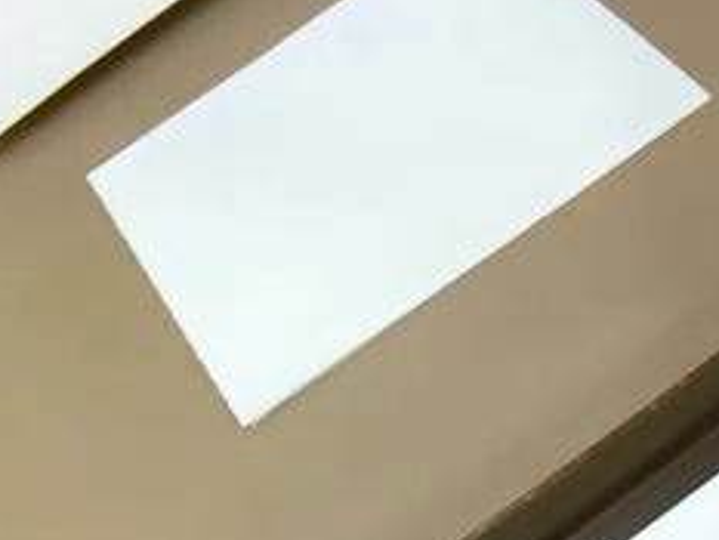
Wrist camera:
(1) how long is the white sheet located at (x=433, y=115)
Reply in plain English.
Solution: I'd guess 29.5 cm.
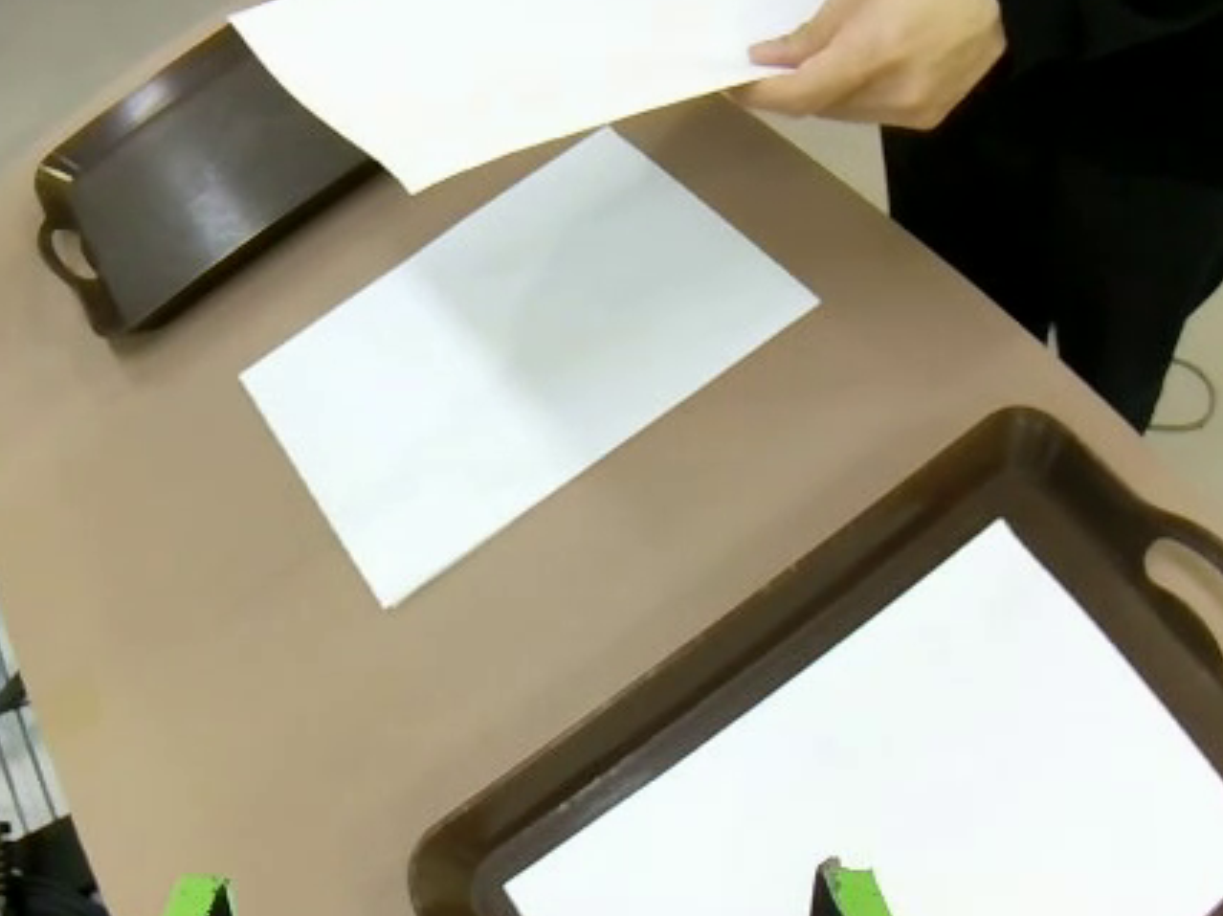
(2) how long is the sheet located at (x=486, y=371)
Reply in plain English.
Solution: I'd guess 29.6 cm.
